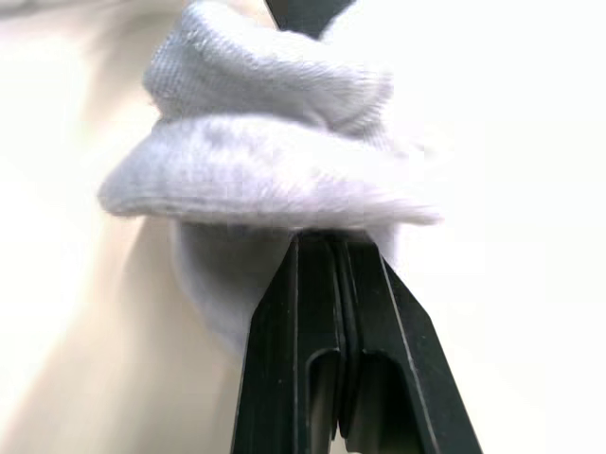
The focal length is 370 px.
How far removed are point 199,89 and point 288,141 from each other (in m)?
0.019

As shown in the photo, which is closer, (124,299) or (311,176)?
(311,176)

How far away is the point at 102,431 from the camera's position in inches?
3.83

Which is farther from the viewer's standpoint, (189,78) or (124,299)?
(124,299)

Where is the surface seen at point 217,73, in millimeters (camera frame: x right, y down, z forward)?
(-14, -26, 63)

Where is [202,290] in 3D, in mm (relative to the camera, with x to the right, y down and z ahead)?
(-29, 19, 107)

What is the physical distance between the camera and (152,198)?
0.060 meters

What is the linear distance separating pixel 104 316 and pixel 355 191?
0.312ft

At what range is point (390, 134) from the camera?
0.075 metres

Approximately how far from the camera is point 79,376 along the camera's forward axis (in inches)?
4.19

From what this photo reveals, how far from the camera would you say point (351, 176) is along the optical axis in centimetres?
6.3

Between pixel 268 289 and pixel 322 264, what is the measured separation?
0.034 ft

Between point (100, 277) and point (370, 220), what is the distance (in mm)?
101

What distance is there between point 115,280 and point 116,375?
0.031 metres

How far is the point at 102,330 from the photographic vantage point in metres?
0.113

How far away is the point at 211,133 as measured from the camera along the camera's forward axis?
62mm

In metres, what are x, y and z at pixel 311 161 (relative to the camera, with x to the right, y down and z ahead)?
(0.001, -0.010, 0.061)

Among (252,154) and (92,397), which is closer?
(252,154)

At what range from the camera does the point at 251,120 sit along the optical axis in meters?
0.063

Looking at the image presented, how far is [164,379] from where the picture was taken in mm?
102
